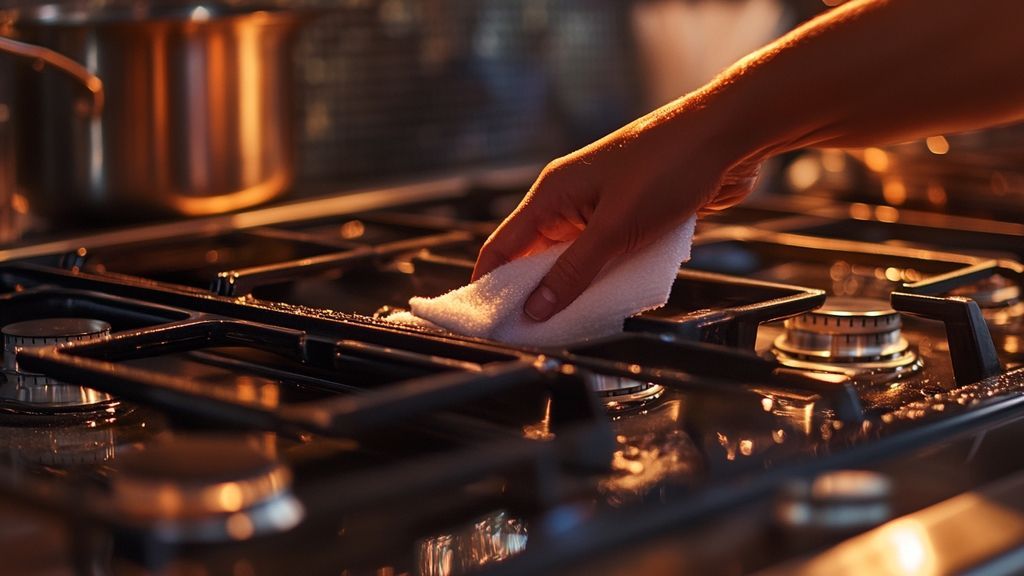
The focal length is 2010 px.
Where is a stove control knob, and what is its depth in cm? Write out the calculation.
Position in the image: (833, 505)
Endpoints: (775, 520), (891, 492)
Span in pixels = sqrt((891 - 775)^2 + (520 - 492)^2) = 119 px
Actual span: about 4.9 cm
Distance from the camera = focal length * actual span / span in pixels = 2010 * 4.9 / 119 = 82.8 cm
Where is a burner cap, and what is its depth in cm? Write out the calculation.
Position in the image: (205, 489)
Endpoints: (111, 481), (297, 501)
Span in pixels = sqrt((297 - 111)^2 + (501 - 481)^2) = 187 px
Actual span: about 6.9 cm
Distance from the camera = focal length * actual span / span in pixels = 2010 * 6.9 / 187 = 74.2 cm
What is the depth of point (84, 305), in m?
1.080
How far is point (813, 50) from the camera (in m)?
1.018
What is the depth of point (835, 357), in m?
1.087
